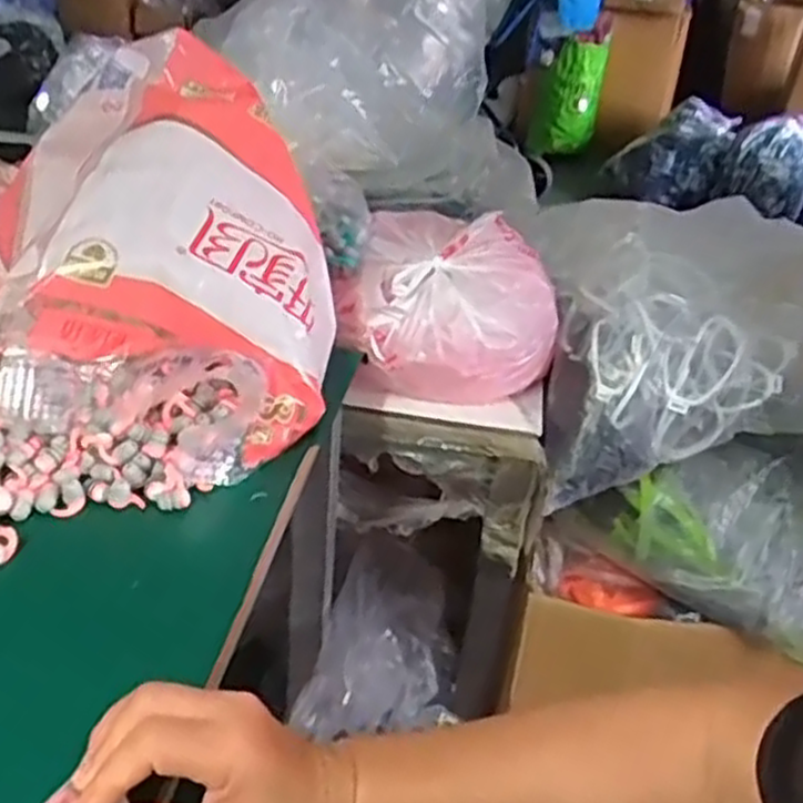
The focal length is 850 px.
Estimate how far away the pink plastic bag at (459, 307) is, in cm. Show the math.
Edge pixels: (335, 307), (556, 307)
Real size ≈ 22.1 cm
Apparent size = 556 - 335 = 221 px
Distance from the camera = focal length · real size / apparent size = 850 · 22.1 / 221 = 85.0 cm
